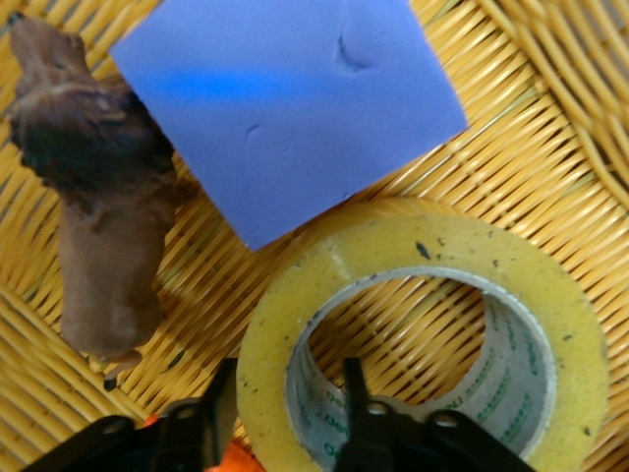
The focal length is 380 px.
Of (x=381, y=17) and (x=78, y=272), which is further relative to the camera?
(x=78, y=272)

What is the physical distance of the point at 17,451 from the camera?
0.146 meters

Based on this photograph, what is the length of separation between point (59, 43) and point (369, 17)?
0.068 metres

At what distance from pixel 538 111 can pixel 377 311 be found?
3.81 inches

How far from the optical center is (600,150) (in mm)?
135

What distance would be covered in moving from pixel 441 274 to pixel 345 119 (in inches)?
2.01

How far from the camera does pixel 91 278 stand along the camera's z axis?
10.6 centimetres

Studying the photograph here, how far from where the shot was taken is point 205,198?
150 millimetres

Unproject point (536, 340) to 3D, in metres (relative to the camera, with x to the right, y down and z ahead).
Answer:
(0.065, 0.031, 0.112)

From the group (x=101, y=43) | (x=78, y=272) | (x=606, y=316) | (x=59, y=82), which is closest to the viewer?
(x=59, y=82)

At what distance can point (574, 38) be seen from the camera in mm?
116

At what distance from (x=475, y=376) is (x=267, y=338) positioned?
9.4 cm

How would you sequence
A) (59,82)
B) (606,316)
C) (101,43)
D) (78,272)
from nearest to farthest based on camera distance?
(59,82) < (78,272) < (101,43) < (606,316)

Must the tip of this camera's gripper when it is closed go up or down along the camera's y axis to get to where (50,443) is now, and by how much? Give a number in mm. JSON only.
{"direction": "down", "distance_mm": 22}

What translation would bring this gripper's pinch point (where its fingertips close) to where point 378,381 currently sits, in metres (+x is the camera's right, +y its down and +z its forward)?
(0.038, 0.003, 0.002)

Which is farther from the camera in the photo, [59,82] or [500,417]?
[500,417]

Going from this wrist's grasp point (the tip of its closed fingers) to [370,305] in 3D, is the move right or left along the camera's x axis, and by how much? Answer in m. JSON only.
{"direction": "right", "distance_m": 0.033}

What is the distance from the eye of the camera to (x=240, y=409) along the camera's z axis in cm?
12.1

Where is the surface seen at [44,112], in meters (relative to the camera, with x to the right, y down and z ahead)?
(-0.057, -0.026, 0.079)

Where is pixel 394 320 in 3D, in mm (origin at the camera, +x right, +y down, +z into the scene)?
(33, 35, 160)

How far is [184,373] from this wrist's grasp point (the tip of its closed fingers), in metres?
0.048

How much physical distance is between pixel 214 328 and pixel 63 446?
70mm

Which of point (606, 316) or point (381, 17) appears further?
point (606, 316)

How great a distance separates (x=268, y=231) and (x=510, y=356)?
0.333ft

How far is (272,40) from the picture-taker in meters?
0.082

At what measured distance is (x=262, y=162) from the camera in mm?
88

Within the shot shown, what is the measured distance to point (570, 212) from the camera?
145mm
